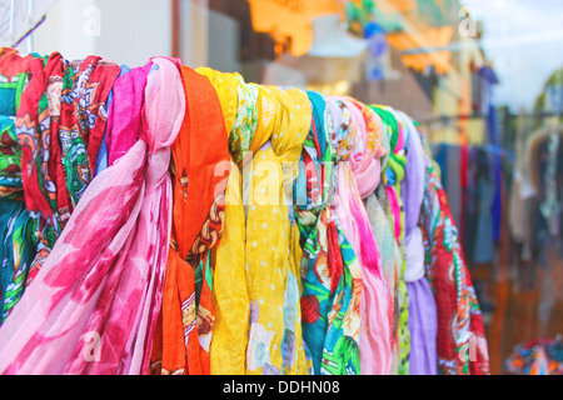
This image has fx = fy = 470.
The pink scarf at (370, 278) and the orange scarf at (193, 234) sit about 37 centimeters from each other.
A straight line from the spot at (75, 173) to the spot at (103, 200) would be 6 centimeters long.
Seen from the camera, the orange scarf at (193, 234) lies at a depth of 76 centimeters.
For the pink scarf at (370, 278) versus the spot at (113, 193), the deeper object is the pink scarf at (370, 278).
